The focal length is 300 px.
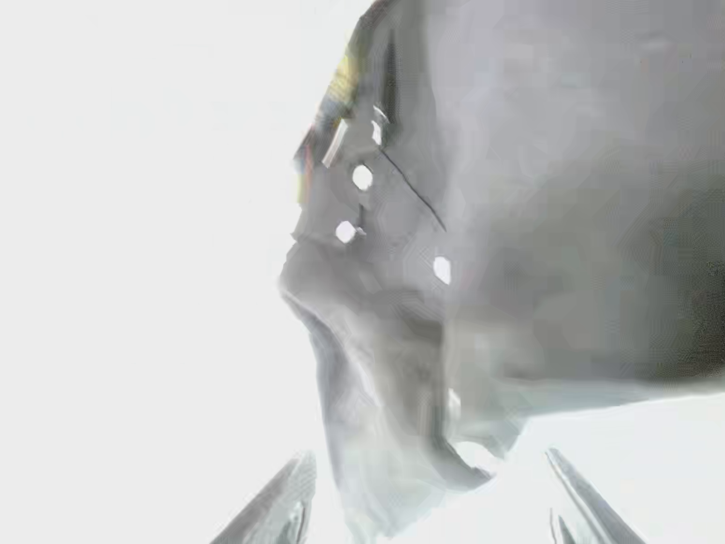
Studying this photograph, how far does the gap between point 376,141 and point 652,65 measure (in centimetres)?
12.9

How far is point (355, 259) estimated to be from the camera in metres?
0.198

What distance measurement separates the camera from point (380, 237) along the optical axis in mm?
186

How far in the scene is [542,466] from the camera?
0.127 metres

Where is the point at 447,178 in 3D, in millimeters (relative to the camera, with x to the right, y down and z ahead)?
(44, -45, 154)

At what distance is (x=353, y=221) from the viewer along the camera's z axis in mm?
200

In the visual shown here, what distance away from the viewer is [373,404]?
0.578ft

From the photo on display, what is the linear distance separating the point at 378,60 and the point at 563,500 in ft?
0.666

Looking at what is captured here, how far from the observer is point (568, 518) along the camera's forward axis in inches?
2.93

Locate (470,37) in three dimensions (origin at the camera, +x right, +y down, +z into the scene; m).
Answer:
(0.049, -0.098, 0.134)

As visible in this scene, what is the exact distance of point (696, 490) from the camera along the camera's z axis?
85mm

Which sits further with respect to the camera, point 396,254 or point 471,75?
point 396,254

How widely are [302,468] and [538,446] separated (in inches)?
3.98

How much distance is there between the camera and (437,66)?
150 millimetres

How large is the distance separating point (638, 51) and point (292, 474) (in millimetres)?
165

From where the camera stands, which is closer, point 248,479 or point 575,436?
point 575,436

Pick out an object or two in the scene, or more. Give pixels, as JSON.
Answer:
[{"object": "dark buttoned folded shirt", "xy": [587, 211]}]

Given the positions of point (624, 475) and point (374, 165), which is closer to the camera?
point (624, 475)
